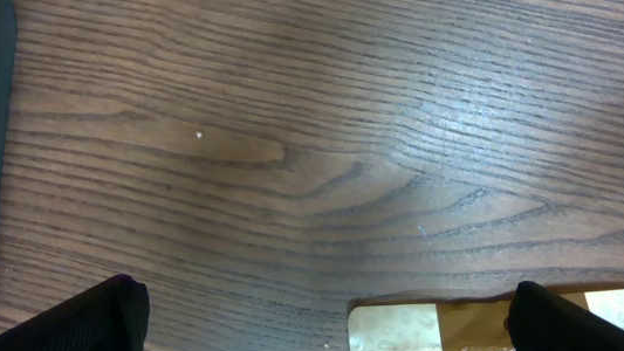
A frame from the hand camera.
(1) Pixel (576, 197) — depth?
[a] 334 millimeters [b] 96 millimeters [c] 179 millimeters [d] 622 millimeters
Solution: [c] 179 millimeters
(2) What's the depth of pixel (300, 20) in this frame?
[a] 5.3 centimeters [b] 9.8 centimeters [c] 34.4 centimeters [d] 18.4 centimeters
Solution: [d] 18.4 centimeters
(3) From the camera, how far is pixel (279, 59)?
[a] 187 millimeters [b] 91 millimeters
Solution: [a] 187 millimeters
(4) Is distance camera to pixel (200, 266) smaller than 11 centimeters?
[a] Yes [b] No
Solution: [b] No
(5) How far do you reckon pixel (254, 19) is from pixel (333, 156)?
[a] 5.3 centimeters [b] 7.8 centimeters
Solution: [b] 7.8 centimeters
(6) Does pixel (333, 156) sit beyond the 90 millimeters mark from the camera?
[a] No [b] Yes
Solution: [b] Yes
